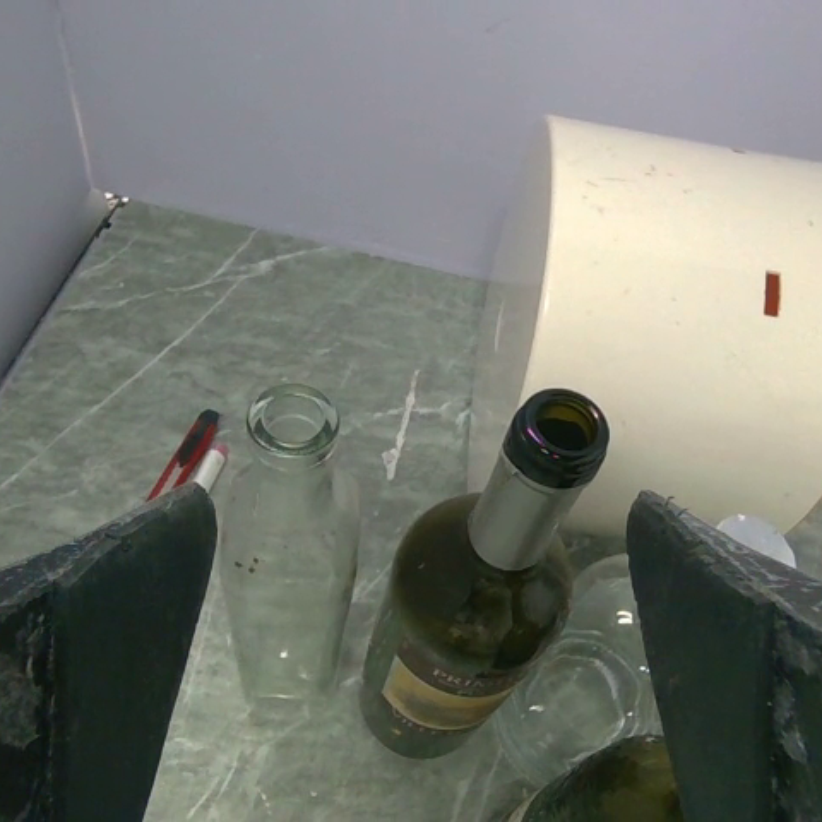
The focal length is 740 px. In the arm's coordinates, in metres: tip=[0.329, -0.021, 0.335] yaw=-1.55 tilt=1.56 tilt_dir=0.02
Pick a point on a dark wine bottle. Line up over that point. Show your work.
Dark wine bottle: pixel (473, 612)
Where the gripper would land: (319, 809)
Gap right in the image ~ 0.040 m
Gap up in the image ~ 0.034 m
Image right, in the arm's axes = (cos(yaw), sin(yaw)) = (cos(-1.55), sin(-1.55)) = (0.021, -1.000)
Image up, in the arm's axes = (-sin(yaw), cos(yaw)) = (1.000, 0.021)
Move = gap right * image right + gap up * image up = 0.040 * (0.021, -1.000) + 0.034 * (1.000, 0.021) = (0.035, -0.039) m
New position = tip + move = (0.329, -0.021) + (0.035, -0.039) = (0.364, -0.060) m
Distance to move = sqrt(0.035**2 + (-0.039)**2) = 0.052 m
Lined up before moving (within 0.02 m)? 0.052 >= 0.02, so no
